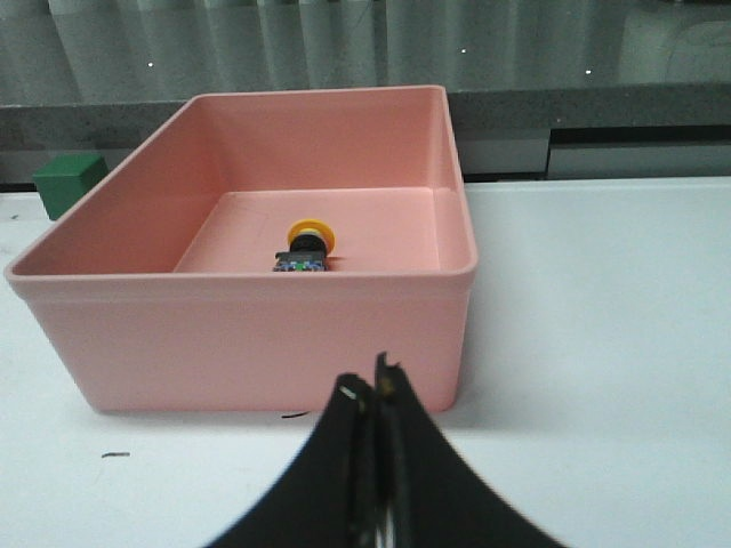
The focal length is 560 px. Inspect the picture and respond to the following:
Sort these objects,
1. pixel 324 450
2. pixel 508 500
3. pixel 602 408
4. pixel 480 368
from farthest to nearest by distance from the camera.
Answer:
1. pixel 480 368
2. pixel 602 408
3. pixel 508 500
4. pixel 324 450

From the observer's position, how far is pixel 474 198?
0.55 meters

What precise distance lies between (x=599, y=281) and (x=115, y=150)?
48.4 centimetres

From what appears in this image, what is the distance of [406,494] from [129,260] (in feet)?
1.23

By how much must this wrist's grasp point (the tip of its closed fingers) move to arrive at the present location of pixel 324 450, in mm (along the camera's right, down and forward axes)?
(-8, -4, -33)

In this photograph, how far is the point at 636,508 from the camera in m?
0.27

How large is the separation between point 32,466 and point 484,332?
28.2 cm

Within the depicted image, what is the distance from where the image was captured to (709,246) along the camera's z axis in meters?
0.46

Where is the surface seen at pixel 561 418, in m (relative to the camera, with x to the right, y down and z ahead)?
(0.112, 0.089, 0.319)

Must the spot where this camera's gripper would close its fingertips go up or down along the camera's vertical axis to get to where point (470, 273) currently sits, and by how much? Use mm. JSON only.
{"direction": "up", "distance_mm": 26}

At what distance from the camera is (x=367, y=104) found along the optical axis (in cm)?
53.2

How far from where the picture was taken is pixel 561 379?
1.128 ft

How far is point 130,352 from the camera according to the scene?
1.012ft

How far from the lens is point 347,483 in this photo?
7.5 centimetres

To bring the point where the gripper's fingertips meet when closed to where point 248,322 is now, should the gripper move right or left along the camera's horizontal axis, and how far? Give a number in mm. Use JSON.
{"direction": "left", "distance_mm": 62}

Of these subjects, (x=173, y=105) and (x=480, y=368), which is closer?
(x=480, y=368)

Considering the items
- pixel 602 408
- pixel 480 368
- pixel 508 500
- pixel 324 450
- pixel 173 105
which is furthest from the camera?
pixel 173 105

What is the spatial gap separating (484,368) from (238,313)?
0.529 feet

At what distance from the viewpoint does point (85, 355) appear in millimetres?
313

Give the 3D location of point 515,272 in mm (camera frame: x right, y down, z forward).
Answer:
(121, 9, 443)

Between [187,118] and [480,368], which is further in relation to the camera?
[187,118]

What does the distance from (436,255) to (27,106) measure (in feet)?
1.44

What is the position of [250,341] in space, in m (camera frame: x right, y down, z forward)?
(-0.059, 0.043, 0.299)

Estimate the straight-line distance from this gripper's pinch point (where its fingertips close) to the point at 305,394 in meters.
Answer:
0.21

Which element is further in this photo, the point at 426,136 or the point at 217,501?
the point at 426,136

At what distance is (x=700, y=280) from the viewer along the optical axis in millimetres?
421

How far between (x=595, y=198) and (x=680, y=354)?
0.709 ft
